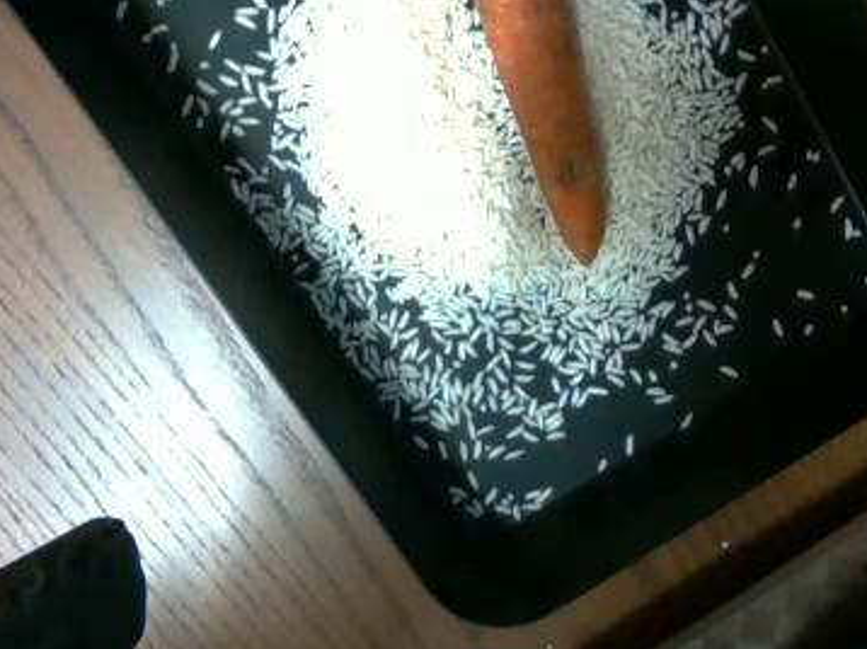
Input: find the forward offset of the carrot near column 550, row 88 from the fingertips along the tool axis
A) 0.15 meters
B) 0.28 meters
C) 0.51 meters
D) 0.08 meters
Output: A
